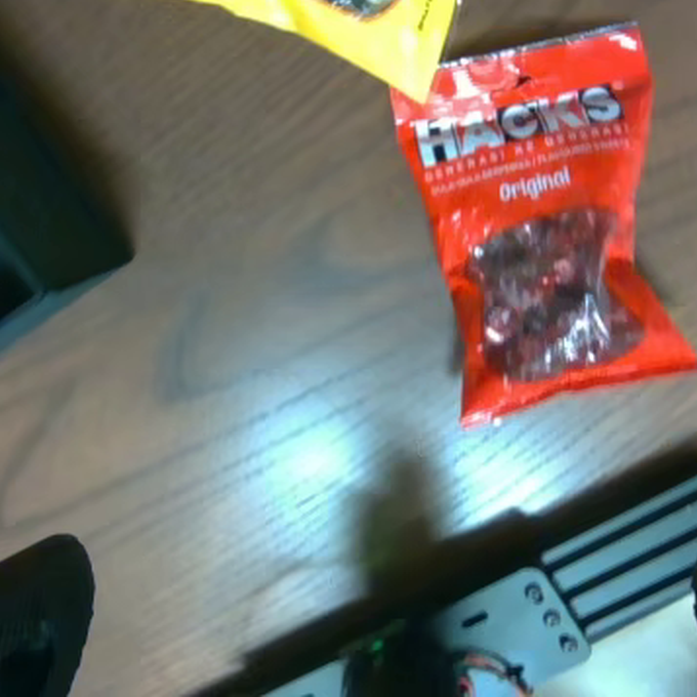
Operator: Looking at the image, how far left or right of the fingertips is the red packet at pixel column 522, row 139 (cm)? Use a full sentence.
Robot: The lateral move that lines the hand up with the red packet at pixel column 522, row 139 is 5.7 centimetres to the right.
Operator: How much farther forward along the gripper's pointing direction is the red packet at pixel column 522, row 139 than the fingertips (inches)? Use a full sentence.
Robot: Moving straight along its axis, the tool tip reaches the level of the red packet at pixel column 522, row 139 after 8.3 inches.
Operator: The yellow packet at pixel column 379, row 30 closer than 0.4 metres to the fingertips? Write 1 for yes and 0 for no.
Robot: 1
